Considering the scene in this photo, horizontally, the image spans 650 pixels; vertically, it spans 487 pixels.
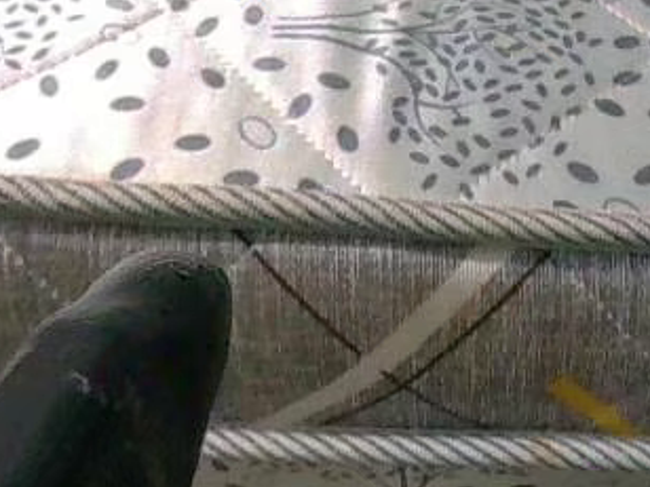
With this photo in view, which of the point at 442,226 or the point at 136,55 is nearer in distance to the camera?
the point at 442,226

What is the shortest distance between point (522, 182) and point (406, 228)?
1.31 inches

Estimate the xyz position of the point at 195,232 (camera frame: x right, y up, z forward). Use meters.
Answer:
(-0.031, 0.002, 0.214)

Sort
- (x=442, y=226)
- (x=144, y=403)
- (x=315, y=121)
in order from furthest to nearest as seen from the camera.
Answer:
1. (x=315, y=121)
2. (x=442, y=226)
3. (x=144, y=403)

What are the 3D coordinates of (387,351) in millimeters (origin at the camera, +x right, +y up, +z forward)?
(16, -27, 217)

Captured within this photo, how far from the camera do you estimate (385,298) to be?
210mm

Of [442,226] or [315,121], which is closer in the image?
[442,226]

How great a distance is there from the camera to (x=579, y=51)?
0.237 meters

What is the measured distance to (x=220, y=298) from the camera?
102 millimetres

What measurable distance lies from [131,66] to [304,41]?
0.155ft

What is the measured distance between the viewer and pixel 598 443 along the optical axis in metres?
0.231

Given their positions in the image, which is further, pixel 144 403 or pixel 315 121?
pixel 315 121

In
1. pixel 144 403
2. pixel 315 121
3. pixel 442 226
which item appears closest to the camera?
pixel 144 403

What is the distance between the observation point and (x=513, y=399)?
0.225m

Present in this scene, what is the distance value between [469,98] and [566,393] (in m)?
0.083

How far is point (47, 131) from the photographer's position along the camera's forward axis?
231 mm

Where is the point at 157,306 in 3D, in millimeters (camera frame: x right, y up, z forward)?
(-16, -6, 85)

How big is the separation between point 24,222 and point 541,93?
0.135 metres

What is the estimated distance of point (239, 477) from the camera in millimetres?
276

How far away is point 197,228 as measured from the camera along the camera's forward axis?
0.700 feet

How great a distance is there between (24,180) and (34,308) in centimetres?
3.2

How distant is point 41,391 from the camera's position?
0.070m

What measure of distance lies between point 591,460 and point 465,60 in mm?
117
